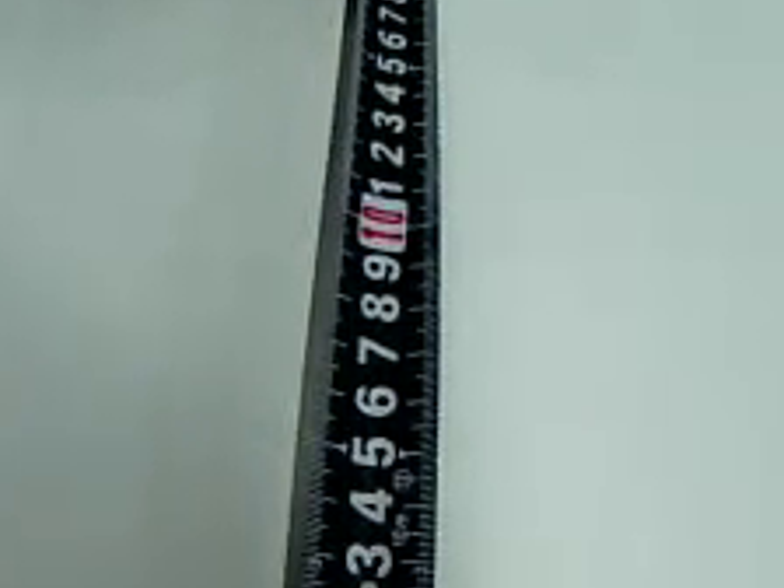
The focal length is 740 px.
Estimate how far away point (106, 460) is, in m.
0.143
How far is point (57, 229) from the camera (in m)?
0.166
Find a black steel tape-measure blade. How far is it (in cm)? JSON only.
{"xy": [362, 568], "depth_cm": 12.2}
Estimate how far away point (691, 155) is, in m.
0.182
